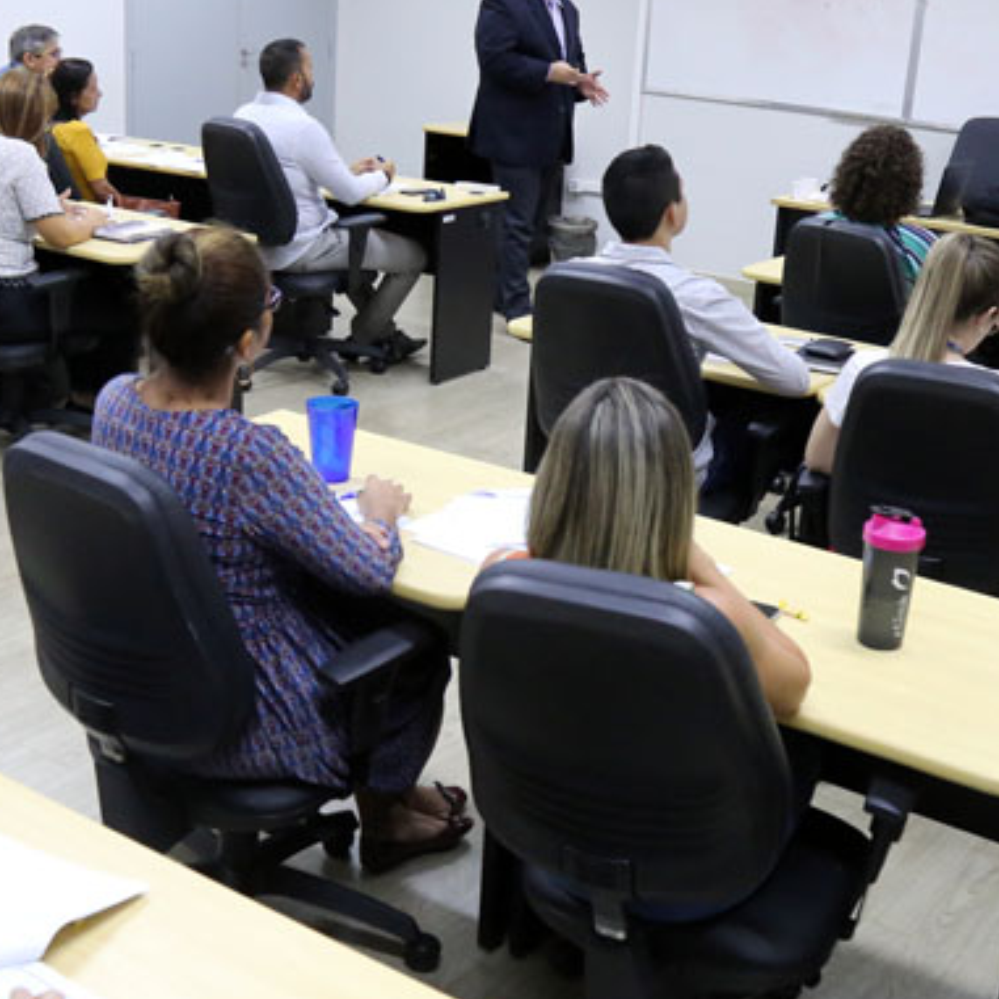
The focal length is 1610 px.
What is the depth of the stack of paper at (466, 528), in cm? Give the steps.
Endpoints: (406, 538), (529, 488)
True size ≈ 23.2 cm
Size in pixels = √((529 − 406)² + (538 − 488)²) = 133 px
Depth = focal length × true size / size in pixels = 1610 × 23.2 / 133 = 280.8 cm
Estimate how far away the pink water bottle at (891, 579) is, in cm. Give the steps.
Endpoints: (900, 509), (868, 649)
True size ≈ 21.0 cm
Size in pixels = √((900 − 868)² + (649 − 509)²) = 144 px
Depth = focal length × true size / size in pixels = 1610 × 21.0 / 144 = 234.8 cm
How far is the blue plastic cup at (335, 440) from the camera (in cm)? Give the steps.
Endpoints: (333, 394), (333, 485)
True size ≈ 16.4 cm
Size in pixels = 485 − 394 = 91 px
Depth = focal length × true size / size in pixels = 1610 × 16.4 / 91 = 290.2 cm
